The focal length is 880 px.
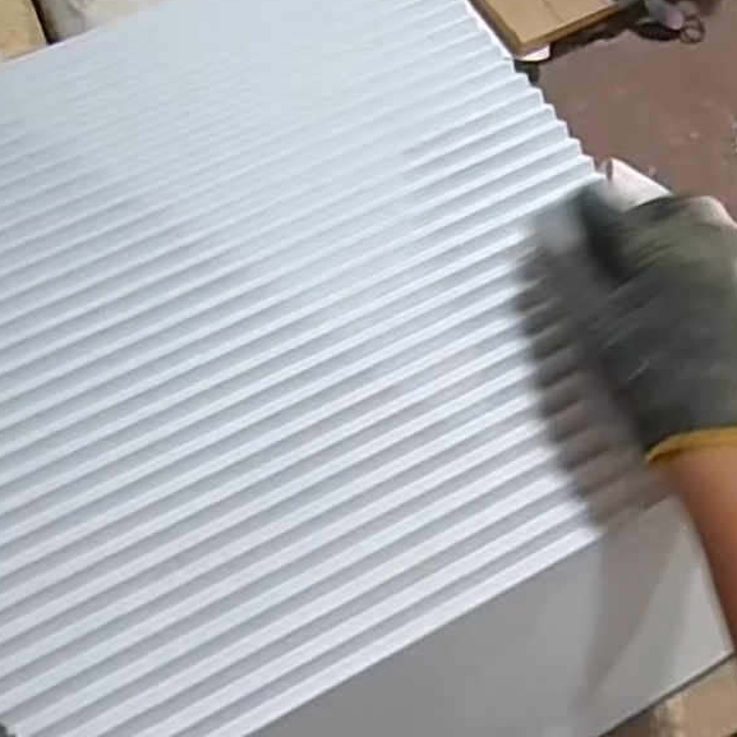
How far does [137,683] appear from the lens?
0.458m

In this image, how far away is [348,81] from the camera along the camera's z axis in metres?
0.613

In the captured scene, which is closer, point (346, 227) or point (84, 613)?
point (84, 613)

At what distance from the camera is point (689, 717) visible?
1.811ft

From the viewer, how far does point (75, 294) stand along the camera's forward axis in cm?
55.9

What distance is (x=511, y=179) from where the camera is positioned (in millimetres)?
580

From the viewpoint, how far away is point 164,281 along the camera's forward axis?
22.42 inches

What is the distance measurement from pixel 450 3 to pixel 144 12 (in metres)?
0.227

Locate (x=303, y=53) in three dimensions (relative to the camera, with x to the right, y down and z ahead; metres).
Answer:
(-0.048, -0.231, 0.620)

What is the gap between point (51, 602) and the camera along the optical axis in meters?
0.477

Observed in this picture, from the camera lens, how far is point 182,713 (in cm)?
45.6

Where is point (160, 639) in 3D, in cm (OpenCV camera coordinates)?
(-11.0, 14.0, 47.2)

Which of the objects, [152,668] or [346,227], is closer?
[152,668]

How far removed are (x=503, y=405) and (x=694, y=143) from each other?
0.341m

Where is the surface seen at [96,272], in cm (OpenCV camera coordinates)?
(-17.9, -6.4, 56.5)

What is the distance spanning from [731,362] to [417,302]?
18.7 centimetres

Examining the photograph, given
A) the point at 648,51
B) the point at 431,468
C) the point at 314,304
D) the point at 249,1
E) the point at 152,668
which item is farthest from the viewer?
the point at 648,51

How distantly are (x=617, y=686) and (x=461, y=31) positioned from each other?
1.464 feet

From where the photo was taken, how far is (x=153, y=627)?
0.475 metres

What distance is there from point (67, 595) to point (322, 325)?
0.217 metres

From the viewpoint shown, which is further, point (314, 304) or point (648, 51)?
point (648, 51)

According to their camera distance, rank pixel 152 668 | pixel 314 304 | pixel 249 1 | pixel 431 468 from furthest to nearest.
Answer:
pixel 249 1 → pixel 314 304 → pixel 431 468 → pixel 152 668

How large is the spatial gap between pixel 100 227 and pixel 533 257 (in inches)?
11.19
